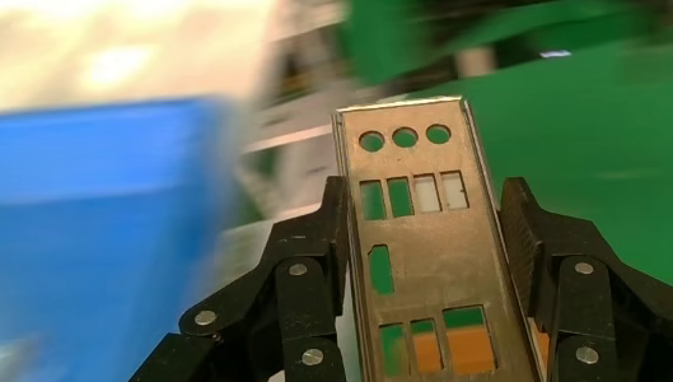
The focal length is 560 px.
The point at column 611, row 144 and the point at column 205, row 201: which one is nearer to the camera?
the point at column 205, row 201
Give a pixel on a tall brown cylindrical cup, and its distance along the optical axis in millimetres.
not found
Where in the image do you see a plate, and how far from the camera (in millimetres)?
column 420, row 254, 158 millimeters
